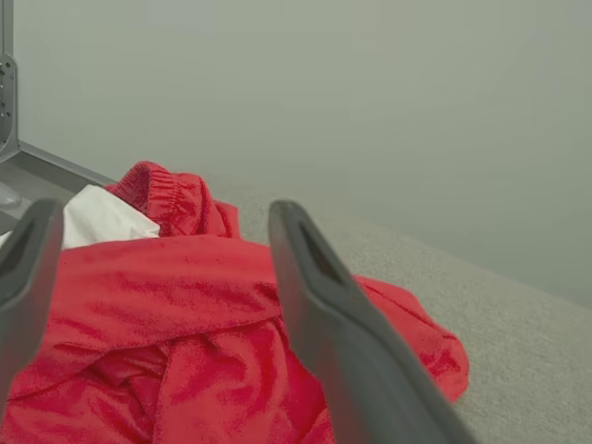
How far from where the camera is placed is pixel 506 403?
13.27 inches

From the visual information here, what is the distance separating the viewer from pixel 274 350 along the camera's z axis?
25.0 centimetres

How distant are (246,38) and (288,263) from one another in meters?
0.625

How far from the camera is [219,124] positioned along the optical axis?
73.5cm

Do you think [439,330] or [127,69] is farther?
[127,69]

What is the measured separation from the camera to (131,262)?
245mm

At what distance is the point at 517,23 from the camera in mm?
608

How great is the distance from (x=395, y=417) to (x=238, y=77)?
66.6 centimetres

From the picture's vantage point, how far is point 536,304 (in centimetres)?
43.7

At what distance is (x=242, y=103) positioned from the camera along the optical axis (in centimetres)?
71.3

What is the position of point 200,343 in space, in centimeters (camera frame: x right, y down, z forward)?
(-4.4, 5.7, 24.1)

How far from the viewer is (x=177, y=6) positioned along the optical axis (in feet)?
2.164

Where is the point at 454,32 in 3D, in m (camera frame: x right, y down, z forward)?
(0.171, -0.211, 0.622)

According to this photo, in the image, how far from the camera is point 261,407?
22.6 centimetres

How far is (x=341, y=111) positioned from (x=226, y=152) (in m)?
0.172

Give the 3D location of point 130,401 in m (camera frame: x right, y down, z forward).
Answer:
(-0.071, 0.080, 0.222)

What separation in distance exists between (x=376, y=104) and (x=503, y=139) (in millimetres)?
144

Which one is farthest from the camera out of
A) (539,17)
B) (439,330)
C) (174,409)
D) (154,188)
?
(539,17)

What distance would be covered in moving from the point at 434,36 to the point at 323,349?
60.7 cm

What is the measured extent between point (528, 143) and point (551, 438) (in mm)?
419

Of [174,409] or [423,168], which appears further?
[423,168]

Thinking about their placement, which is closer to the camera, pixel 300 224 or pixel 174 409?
pixel 300 224

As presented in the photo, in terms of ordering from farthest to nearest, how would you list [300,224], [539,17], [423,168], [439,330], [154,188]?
[423,168] > [539,17] > [439,330] > [154,188] > [300,224]
